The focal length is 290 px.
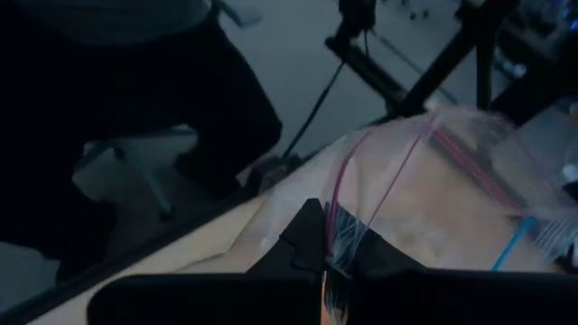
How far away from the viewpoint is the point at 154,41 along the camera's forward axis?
0.599m

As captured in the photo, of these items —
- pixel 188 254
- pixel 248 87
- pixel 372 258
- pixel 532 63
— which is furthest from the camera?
pixel 532 63

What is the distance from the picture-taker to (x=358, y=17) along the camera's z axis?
0.688 metres

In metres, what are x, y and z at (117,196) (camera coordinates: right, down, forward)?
(-0.564, 0.106, 0.934)

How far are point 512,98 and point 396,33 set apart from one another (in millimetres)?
2289

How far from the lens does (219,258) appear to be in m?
0.358

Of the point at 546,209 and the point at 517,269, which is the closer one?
the point at 517,269

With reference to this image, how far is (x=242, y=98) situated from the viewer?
704mm

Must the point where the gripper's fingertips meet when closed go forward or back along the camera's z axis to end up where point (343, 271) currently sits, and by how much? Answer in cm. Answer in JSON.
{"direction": "back", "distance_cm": 3.8}

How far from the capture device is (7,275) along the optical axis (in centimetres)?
59.2

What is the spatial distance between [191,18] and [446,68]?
558 mm

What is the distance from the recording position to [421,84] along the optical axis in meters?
0.635

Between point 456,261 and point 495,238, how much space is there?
0.140 metres

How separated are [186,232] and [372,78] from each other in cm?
59.0

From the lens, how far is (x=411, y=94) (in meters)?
0.664

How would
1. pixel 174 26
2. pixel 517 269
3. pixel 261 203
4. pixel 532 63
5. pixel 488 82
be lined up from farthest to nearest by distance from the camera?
pixel 532 63 → pixel 174 26 → pixel 488 82 → pixel 517 269 → pixel 261 203

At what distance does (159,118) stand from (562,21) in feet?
3.935

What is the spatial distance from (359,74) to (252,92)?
28.5 centimetres

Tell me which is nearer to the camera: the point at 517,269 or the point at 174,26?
the point at 517,269

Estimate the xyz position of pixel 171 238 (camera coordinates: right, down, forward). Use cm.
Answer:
(-14.7, 9.1, 35.1)

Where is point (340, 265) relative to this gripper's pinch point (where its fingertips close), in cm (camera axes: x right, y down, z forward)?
(0.2, 0.8, -3.4)

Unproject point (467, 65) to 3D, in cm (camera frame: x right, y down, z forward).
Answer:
(37.1, -20.8, 61.4)

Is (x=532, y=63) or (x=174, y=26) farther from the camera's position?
(x=532, y=63)

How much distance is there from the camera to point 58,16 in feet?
1.656

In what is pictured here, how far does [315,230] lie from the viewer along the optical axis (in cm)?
7.9

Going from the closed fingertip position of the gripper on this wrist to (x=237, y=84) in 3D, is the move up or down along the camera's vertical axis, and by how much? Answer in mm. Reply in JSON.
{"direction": "up", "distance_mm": 210}

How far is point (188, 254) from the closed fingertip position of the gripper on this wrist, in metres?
0.291
